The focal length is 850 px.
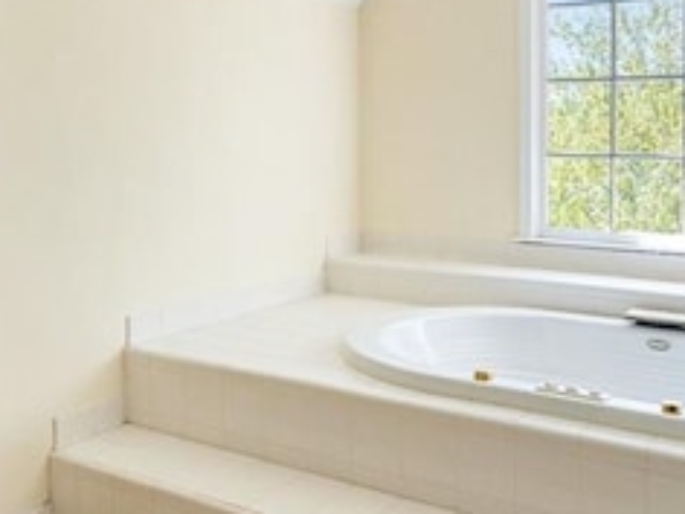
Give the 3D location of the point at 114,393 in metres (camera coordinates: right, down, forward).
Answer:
(-0.74, 0.43, 2.76)

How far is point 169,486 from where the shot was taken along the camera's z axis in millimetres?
2359

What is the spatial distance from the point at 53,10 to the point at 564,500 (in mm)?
1907

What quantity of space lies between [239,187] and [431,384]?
3.95ft

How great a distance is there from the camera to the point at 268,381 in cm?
254

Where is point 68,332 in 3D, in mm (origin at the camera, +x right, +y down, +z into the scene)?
(-841, 221, 2571)

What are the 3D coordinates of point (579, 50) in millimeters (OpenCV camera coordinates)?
(970, -865, 3505)

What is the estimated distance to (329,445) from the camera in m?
2.46

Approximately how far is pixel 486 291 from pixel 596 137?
791 mm

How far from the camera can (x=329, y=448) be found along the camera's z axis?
96.7 inches

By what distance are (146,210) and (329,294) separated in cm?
116

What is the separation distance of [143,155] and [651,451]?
5.64ft

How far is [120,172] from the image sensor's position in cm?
268

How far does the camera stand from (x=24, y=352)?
2.44 m

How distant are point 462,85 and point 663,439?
196 centimetres

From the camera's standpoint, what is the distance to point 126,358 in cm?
278

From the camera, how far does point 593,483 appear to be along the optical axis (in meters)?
2.10

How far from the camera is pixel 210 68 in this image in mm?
3013
